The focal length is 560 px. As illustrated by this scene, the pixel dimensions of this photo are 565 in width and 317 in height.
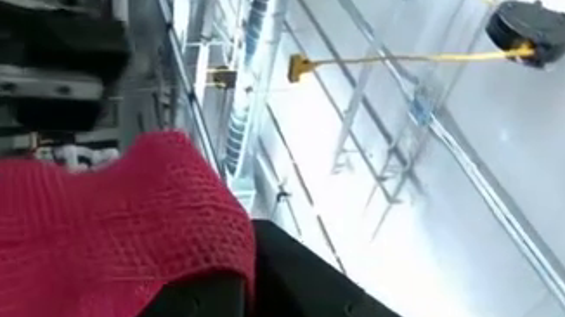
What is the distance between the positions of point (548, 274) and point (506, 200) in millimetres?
379

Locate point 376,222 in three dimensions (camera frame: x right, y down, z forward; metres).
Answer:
(0.597, 0.419, 3.822)

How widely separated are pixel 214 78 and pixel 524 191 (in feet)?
10.747

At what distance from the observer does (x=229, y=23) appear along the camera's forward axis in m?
5.030

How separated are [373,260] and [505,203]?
1.322 meters

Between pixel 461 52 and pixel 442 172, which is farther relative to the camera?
pixel 442 172

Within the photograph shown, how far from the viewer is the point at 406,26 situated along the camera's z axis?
10.849ft

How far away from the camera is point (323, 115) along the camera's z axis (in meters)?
4.227

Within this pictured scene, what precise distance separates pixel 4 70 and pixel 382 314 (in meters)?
0.151

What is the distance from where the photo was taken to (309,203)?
4564mm

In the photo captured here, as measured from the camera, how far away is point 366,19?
143.37 inches

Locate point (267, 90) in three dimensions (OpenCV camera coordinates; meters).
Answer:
(-0.147, -0.594, 4.946)

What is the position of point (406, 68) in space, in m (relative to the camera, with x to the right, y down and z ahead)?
(0.699, -0.525, 3.380)

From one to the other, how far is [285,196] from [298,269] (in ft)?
15.982

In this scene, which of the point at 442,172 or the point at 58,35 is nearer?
the point at 58,35

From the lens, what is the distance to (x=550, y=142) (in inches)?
100.08

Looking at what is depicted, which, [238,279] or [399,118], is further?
[399,118]

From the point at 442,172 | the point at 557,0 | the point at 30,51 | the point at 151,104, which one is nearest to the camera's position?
the point at 30,51

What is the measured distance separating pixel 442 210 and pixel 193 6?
9.504 ft

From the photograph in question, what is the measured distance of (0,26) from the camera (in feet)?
0.547

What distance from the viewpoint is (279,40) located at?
4.683 metres

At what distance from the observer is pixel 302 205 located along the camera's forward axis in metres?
4.696

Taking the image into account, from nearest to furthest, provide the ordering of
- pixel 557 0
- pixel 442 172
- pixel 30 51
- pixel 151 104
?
pixel 30 51 → pixel 557 0 → pixel 442 172 → pixel 151 104
